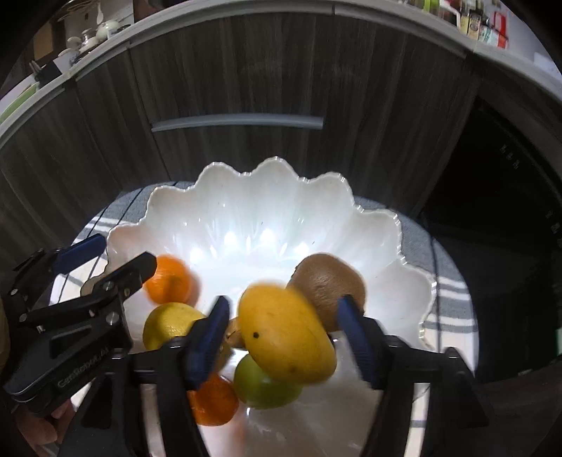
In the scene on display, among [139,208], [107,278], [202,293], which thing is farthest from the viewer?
[139,208]

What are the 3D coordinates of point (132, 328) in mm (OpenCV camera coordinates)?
(-139, 79, 152)

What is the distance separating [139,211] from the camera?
0.262 m

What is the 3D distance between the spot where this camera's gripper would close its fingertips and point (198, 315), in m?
0.065

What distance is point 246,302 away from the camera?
0.439 feet

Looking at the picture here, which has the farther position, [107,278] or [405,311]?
[405,311]

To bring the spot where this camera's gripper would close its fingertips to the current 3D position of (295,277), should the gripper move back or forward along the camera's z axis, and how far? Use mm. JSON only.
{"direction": "forward", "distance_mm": 28}

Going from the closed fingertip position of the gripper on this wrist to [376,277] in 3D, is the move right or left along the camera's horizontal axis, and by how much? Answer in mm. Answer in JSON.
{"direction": "right", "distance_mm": 75}

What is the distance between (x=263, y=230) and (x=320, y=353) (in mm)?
134

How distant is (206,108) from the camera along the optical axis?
520 mm

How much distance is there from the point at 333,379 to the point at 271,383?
6.3 centimetres

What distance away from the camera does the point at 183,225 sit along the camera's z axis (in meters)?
0.199

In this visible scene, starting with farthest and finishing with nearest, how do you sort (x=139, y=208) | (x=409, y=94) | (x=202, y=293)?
(x=409, y=94) > (x=139, y=208) > (x=202, y=293)

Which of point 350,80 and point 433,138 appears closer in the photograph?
point 350,80

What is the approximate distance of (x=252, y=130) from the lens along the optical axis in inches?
22.41

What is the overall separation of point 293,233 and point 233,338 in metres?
0.111

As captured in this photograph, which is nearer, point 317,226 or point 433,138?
point 317,226

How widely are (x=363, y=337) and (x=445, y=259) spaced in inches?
8.41

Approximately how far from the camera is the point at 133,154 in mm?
668

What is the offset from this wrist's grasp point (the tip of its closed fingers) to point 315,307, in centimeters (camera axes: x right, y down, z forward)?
(2.0, 0.8, 1.3)

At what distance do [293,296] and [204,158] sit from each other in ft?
2.257

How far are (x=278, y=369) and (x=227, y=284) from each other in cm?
11.2

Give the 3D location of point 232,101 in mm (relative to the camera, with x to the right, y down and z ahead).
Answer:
(-142, -392, 497)

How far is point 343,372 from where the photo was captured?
5.80 inches

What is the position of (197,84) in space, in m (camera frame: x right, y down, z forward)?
(-0.242, -0.441, 0.453)

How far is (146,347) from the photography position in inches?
4.79

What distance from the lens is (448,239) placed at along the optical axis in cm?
64.0
